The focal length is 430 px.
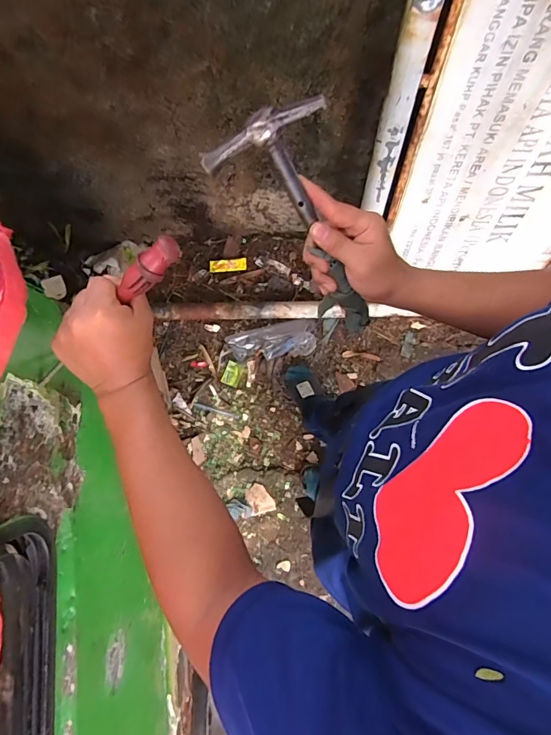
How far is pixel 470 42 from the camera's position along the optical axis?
726 mm

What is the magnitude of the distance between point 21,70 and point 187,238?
650 millimetres

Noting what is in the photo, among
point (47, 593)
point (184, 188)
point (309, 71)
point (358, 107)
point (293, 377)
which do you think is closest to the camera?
point (47, 593)

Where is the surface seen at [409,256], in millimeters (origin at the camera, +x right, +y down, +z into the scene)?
(372, -309, 1188)

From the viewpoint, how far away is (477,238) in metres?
1.149

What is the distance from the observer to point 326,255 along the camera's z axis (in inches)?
16.16

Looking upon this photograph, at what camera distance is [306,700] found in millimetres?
242

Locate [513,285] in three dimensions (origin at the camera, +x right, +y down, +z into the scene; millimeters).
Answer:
(241, -83, 433)

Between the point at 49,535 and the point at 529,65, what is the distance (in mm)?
1048

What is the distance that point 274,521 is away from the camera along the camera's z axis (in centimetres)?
134.3

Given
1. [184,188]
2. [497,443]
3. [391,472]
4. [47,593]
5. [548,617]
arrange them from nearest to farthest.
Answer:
[548,617]
[497,443]
[391,472]
[47,593]
[184,188]

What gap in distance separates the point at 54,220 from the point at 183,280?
42.3 cm

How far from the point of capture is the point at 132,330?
0.375m

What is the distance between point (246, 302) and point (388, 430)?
1.088 meters

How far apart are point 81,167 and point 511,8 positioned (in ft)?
3.234

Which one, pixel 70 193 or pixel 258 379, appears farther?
pixel 258 379

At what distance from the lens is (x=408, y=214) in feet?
3.515

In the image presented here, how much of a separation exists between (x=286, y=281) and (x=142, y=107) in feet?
2.182

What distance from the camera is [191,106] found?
929 mm

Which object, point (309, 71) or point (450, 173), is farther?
point (450, 173)

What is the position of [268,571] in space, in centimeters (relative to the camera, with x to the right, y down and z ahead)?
(-2.2, 62.9, 131.5)

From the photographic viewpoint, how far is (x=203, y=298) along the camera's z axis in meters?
1.433

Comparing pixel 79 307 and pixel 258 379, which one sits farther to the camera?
pixel 258 379
